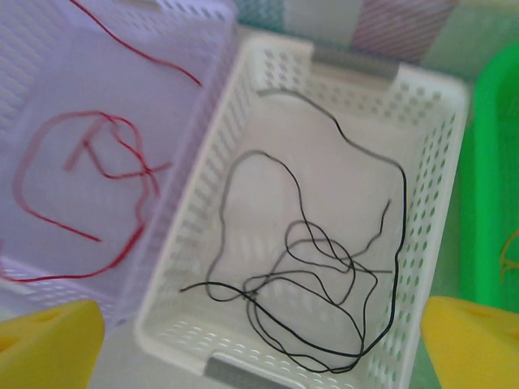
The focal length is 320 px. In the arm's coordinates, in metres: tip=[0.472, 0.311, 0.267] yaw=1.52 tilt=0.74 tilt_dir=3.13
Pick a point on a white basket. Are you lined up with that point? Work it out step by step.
White basket: pixel (195, 235)
Spot straight below the gripper: (268, 296)
Offset right in the picture ≈ -0.071 m
Offset up in the picture ≈ 0.059 m
Picture right, in the arm's axes = (cos(yaw), sin(yaw)) = (cos(1.52), sin(1.52)) = (0.051, 0.999)
Picture up, in the arm's axes = (-sin(yaw), cos(yaw)) = (-0.999, 0.051)
Move = offset right * picture right + offset up * picture up = -0.071 * (0.051, 0.999) + 0.059 * (-0.999, 0.051) = (-0.063, -0.068) m
Goal = tip + move = (0.472, 0.311) + (-0.063, -0.068) = (0.409, 0.243) m
Length of the move = sqrt((-0.063)^2 + (-0.068)^2) = 0.093 m
Lined up (within 0.02 m)? 0.093 >= 0.02, so no
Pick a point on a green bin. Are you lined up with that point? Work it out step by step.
Green bin: pixel (495, 162)
Spot straight below the gripper: (268, 296)
Offset right in the picture ≈ 0.180 m
Offset up in the picture ≈ 0.100 m
Picture right, in the arm's axes = (cos(yaw), sin(yaw)) = (cos(1.52), sin(1.52)) = (0.051, 0.999)
Picture up, in the arm's axes = (-sin(yaw), cos(yaw)) = (-0.999, 0.051)
Move = offset right * picture right + offset up * picture up = 0.180 * (0.051, 0.999) + 0.100 * (-0.999, 0.051) = (-0.091, 0.185) m
Goal = tip + move = (0.472, 0.311) + (-0.091, 0.185) = (0.381, 0.496) m
Length of the move = sqrt((-0.091)^2 + 0.185^2) = 0.206 m
Lined up (within 0.02 m)? 0.206 >= 0.02, so no
